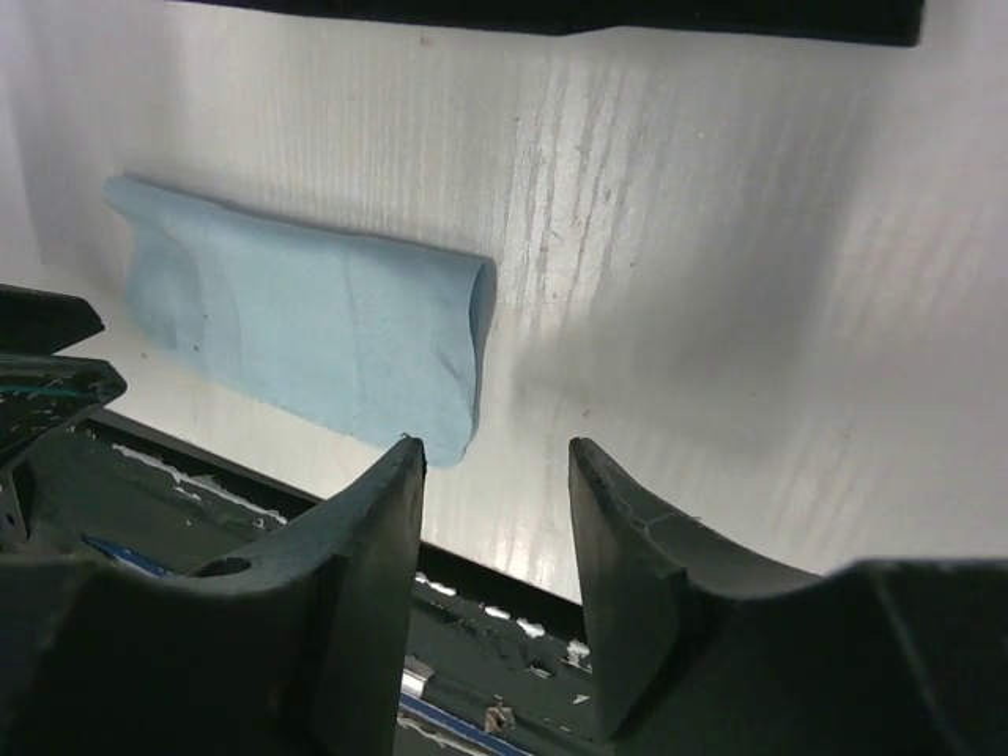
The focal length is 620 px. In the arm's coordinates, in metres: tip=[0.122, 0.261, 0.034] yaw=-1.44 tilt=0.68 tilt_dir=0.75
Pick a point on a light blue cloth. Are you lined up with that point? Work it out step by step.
Light blue cloth: pixel (352, 331)
Where the gripper would land if it went straight down: (538, 409)
Error right in the image ≈ -0.061 m
Error up in the image ≈ 0.016 m
Image right, in the arm's axes = (cos(yaw), sin(yaw)) = (cos(-1.44), sin(-1.44)) = (0.130, -0.991)
Image up, in the arm's axes = (-sin(yaw), cos(yaw)) = (0.991, 0.130)
Move = error right × image right + error up × image up = -0.061 × (0.130, -0.991) + 0.016 × (0.991, 0.130) = (0.008, 0.063) m
New position = tip + move = (0.122, 0.261) + (0.008, 0.063) = (0.130, 0.324) m
Distance to move = √(0.008² + 0.063²) = 0.064 m
Lined up (within 0.02 m)? 0.064 ≥ 0.02, so no
